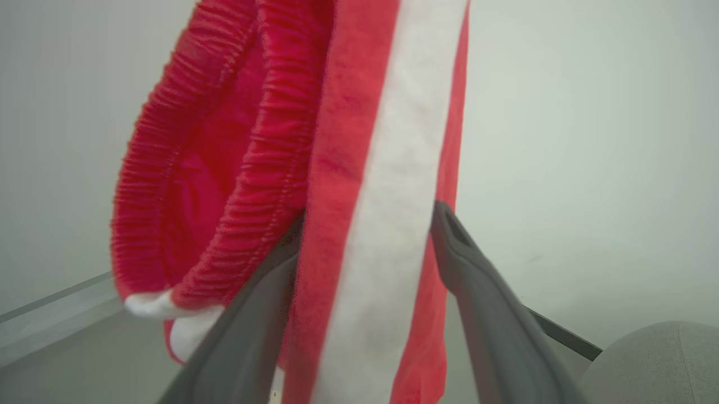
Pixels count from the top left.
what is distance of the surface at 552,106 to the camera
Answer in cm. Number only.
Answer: 57.6
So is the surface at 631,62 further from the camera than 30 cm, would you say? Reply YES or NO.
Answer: YES.
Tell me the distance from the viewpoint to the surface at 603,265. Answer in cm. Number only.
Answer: 60.6
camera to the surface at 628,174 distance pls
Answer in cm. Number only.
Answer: 52.8
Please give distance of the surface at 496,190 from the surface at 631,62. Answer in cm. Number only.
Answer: 33.7
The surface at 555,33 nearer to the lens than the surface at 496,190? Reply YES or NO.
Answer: YES.
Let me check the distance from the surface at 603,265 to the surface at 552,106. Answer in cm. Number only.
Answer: 36.7
